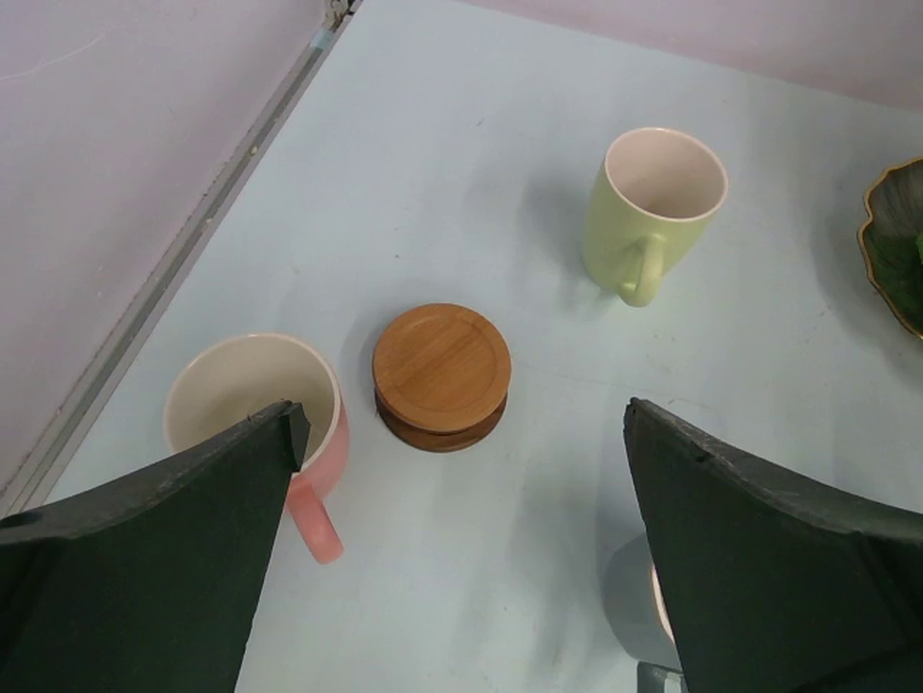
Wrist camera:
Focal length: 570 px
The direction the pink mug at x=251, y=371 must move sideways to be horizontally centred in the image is right.
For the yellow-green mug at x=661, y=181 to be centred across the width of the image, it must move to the left.
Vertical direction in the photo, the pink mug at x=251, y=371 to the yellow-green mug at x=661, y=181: up.
